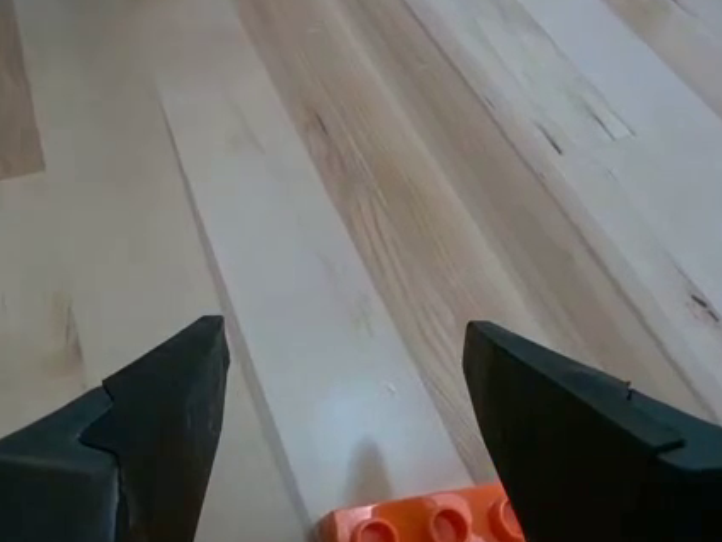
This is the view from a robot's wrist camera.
Measured sideways from the fingers, the position of the orange block is 2.4 cm right.
The orange block sits 12.0 cm from the camera.
